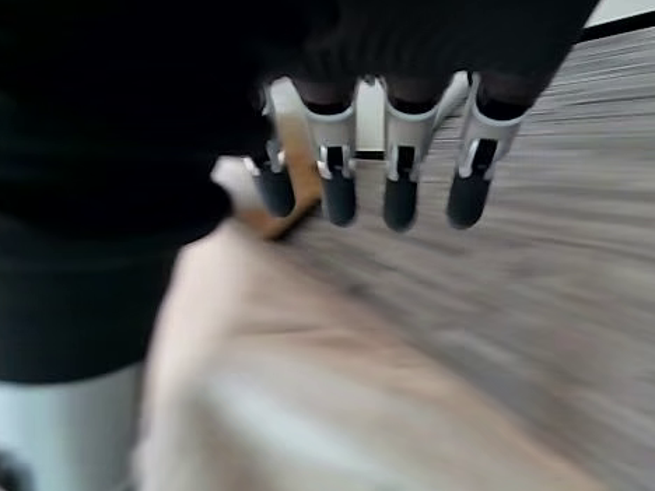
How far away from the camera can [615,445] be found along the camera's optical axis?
455 mm

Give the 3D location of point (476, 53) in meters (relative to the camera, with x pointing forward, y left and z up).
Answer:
(0.080, -0.026, 0.034)

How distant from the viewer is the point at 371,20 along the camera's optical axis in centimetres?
7.3

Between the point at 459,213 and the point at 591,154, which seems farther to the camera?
the point at 591,154

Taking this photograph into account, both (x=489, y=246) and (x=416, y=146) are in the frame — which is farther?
(x=489, y=246)

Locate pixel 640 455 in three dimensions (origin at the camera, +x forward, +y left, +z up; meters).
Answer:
(0.434, -0.331, -0.222)

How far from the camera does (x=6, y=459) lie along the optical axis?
0.244 feet

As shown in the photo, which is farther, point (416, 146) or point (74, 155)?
point (416, 146)

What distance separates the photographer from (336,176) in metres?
0.164

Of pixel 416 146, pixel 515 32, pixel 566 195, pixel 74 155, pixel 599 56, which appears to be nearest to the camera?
pixel 74 155

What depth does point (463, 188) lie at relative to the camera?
157 millimetres

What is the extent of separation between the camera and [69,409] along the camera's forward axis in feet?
0.237

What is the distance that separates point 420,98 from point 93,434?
0.106m

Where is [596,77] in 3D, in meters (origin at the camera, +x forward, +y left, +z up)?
(0.938, -0.569, 0.352)

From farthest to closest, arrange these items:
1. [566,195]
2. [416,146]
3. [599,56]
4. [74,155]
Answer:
[599,56] → [566,195] → [416,146] → [74,155]

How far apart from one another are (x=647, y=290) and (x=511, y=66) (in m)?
0.627

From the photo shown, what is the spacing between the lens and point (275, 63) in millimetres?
69

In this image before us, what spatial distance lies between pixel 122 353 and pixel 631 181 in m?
0.829

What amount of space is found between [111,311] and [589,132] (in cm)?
96.5

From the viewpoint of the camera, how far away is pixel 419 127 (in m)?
0.141

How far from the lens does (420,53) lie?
80 mm

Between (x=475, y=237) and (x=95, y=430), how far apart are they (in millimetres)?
823

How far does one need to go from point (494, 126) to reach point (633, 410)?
0.506 meters
